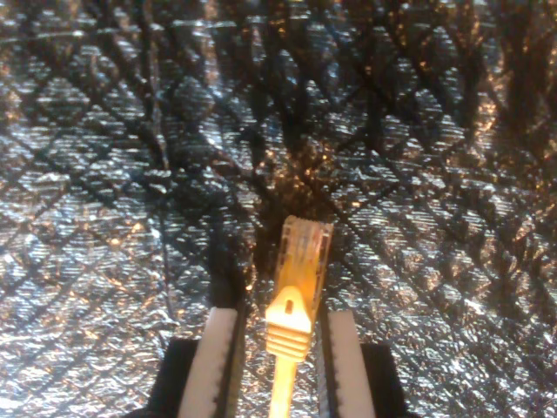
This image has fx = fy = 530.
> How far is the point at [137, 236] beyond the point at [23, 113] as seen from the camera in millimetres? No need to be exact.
roughly 20 mm
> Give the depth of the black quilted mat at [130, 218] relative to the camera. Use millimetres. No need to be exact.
roughly 123 mm
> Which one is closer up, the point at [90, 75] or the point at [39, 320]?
the point at [90, 75]
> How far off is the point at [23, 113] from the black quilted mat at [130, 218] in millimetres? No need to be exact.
roughly 32 mm
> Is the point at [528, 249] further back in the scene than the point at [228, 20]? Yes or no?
yes
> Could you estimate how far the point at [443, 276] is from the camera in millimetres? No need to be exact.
roughly 145 mm
